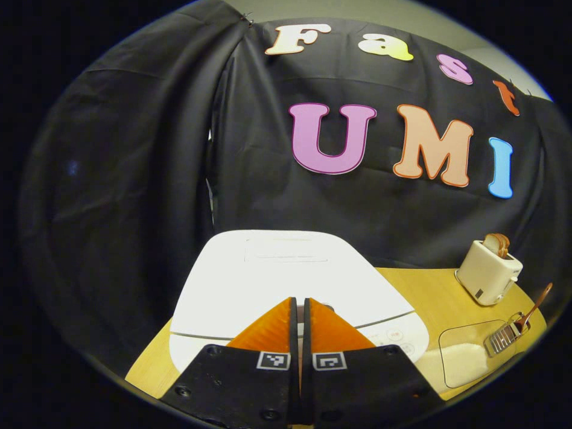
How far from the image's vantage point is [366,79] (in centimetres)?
46.7

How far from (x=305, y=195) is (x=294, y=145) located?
201 millimetres

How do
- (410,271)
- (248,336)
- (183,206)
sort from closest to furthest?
1. (248,336)
2. (410,271)
3. (183,206)

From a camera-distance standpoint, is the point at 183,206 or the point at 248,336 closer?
the point at 248,336

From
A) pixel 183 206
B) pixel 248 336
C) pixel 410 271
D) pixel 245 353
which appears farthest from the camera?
pixel 183 206

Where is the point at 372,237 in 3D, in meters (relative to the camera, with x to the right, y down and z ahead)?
(0.308, 0.093, 0.635)

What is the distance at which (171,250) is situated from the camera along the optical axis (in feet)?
1.839

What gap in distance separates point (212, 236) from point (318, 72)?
33.27 inches

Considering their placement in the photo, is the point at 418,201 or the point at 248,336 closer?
the point at 248,336

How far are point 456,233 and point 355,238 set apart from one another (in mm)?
429

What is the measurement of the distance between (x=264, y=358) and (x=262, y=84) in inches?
32.79

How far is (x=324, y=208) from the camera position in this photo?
0.647 meters

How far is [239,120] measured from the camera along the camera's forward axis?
2.033 feet

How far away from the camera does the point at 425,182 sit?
0.512 m

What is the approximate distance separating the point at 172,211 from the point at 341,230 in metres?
0.579

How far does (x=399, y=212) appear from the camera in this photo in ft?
1.892

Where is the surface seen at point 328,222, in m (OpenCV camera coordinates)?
(0.147, 0.031, 0.657)

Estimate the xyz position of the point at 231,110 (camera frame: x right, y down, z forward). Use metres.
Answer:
(-0.207, -0.434, 0.600)

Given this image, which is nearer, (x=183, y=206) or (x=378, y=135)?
(x=378, y=135)

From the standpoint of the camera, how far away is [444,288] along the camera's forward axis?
384 mm

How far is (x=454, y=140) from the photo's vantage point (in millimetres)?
419

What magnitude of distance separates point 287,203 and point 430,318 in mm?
593

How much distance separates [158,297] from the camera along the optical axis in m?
0.480
